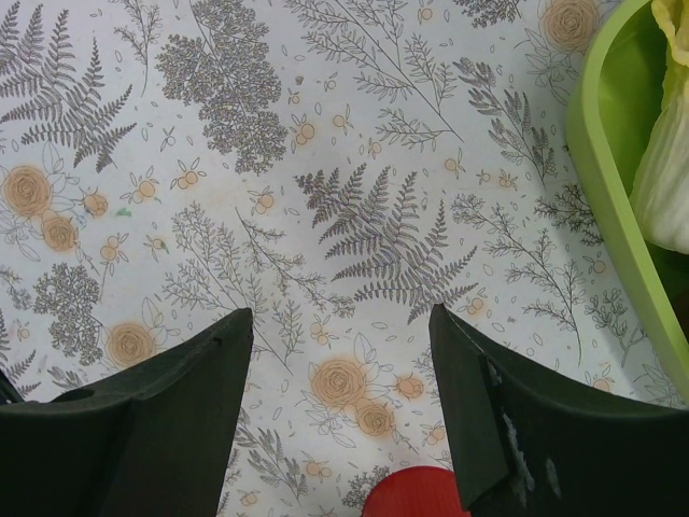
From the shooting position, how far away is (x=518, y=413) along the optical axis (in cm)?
7.4

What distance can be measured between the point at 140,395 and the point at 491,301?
0.288m

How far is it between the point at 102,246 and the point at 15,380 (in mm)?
142

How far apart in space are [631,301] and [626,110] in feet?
0.448

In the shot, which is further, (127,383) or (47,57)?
(47,57)

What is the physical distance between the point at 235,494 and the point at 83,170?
0.291m

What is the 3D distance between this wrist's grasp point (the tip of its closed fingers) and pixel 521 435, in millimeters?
84

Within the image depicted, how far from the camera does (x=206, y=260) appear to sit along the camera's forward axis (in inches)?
12.99

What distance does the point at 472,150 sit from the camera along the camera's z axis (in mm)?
308

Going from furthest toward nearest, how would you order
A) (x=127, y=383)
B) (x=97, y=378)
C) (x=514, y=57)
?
(x=97, y=378), (x=514, y=57), (x=127, y=383)

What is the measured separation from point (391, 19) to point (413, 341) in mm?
238

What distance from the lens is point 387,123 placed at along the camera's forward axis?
0.309 meters

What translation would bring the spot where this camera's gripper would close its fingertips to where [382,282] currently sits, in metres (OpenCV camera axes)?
(0.030, -0.004, 0.175)

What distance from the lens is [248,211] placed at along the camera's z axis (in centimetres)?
32.3

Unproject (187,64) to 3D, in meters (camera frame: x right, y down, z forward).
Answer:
(-0.117, -0.148, 0.312)

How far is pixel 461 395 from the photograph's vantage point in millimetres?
110

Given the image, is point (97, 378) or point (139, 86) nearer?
point (139, 86)

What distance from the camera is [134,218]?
329 mm

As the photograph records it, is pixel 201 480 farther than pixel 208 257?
No

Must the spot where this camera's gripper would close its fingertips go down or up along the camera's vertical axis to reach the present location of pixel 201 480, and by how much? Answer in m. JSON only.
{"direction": "down", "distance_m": 0.032}

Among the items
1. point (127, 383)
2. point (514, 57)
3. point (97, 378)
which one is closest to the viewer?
point (127, 383)

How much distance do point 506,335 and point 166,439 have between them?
292 millimetres

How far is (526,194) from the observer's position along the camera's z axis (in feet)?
1.017

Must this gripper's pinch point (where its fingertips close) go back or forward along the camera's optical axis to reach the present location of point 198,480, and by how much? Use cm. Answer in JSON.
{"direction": "back", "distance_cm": 5.3}

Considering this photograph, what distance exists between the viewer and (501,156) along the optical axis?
0.308 metres

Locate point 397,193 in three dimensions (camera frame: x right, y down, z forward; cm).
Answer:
(3.9, -5.2, 31.5)

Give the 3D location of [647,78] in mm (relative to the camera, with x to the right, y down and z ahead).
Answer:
(211, -129, 291)
